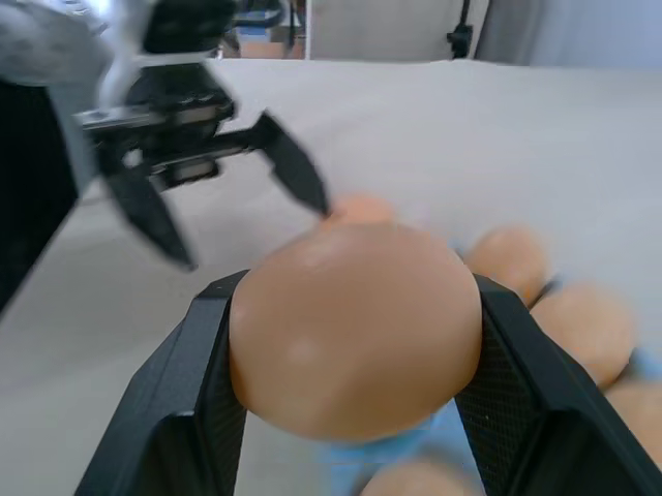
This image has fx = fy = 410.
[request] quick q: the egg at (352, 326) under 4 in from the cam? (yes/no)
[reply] yes
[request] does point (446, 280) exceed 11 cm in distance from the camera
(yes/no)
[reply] no
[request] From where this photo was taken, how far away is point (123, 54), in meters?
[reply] 0.197
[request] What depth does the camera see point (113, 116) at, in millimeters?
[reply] 180
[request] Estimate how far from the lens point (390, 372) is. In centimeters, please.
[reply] 6.5
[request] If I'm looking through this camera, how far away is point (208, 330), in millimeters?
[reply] 71
